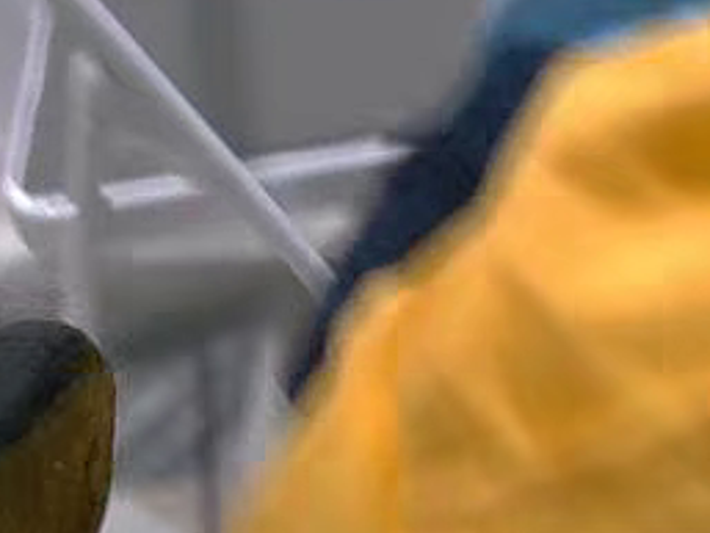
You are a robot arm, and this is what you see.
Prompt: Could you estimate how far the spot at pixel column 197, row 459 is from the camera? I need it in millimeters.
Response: 1089 millimeters

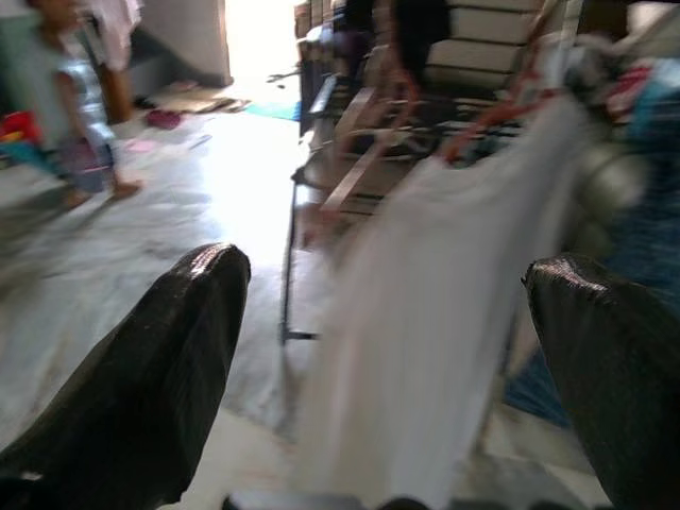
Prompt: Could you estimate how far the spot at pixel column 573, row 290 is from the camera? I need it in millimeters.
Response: 83 millimeters

